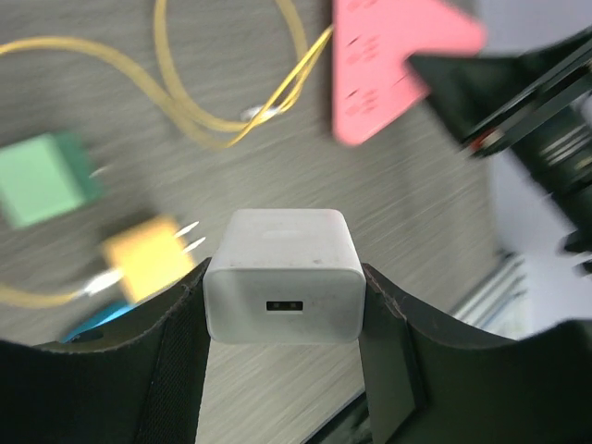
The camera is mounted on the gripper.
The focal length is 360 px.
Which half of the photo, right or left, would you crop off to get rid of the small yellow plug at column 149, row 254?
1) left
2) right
1)

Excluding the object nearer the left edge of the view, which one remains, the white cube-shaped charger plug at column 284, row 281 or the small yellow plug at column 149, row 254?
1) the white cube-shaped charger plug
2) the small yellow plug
1)

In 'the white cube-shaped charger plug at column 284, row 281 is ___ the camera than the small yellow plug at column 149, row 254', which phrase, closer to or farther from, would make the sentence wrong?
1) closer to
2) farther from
2)

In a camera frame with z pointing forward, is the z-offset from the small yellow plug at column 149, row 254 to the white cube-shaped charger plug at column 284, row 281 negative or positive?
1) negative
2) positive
1)

